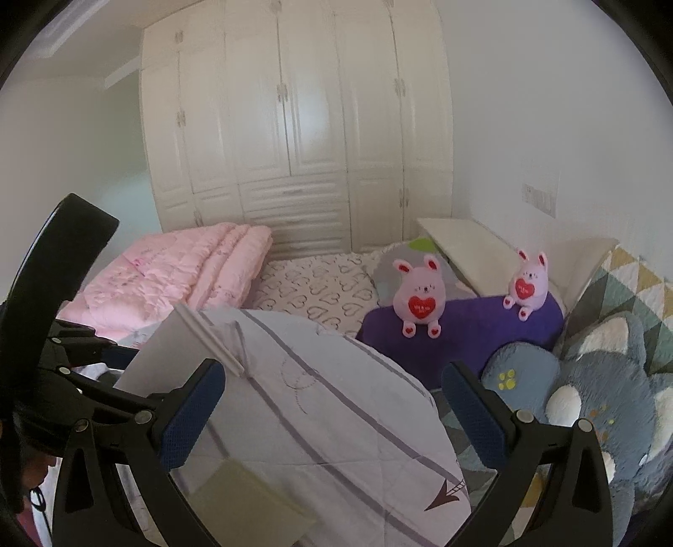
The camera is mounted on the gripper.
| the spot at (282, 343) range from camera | 32.7 cm. |
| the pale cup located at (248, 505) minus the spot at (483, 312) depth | -39.1 cm. |
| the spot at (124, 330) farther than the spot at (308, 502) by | 53.8 cm. |
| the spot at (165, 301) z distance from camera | 77.1 cm. |
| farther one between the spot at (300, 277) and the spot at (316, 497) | The spot at (300, 277). |
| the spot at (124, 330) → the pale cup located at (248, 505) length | 85.6 cm. |
